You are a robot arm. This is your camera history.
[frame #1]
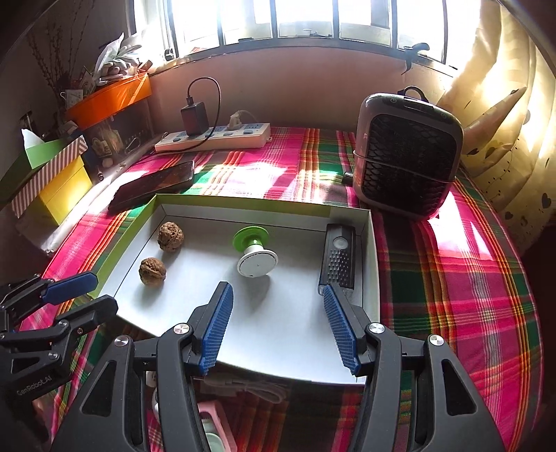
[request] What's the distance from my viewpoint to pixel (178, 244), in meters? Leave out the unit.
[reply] 0.201
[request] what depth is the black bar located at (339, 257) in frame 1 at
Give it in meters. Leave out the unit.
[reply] 0.164
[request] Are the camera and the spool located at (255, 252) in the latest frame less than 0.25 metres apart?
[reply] Yep
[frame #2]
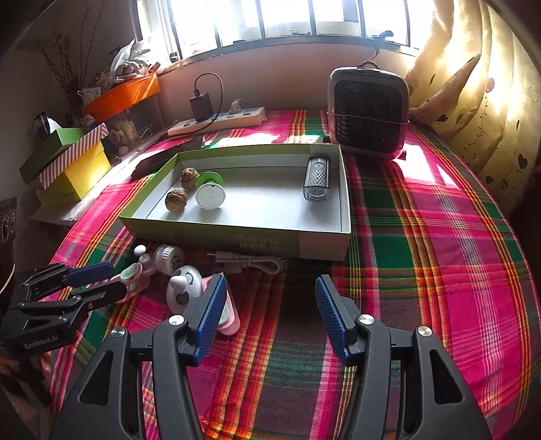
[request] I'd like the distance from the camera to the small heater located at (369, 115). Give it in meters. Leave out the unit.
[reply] 0.223
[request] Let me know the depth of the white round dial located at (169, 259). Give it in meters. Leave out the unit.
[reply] 0.162
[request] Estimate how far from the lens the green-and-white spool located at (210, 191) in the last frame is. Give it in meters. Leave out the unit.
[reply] 0.216
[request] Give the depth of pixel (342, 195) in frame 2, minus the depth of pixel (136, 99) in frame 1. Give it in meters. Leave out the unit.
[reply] -0.179
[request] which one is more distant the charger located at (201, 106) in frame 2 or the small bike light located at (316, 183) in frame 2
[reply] charger
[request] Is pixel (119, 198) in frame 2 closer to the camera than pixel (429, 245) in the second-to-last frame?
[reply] Nope
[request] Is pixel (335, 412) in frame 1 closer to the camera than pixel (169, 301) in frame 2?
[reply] Yep
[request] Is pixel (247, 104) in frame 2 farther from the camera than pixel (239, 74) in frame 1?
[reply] Yep
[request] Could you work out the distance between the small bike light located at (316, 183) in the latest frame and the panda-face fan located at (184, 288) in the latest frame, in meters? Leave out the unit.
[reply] 0.155
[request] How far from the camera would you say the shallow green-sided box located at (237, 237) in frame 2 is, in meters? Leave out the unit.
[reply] 0.166
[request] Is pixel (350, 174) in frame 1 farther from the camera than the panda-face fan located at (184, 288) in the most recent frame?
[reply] Yep
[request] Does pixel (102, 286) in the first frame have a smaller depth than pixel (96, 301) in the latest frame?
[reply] Nope
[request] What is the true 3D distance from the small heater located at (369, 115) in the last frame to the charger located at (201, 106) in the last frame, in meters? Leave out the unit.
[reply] 0.391
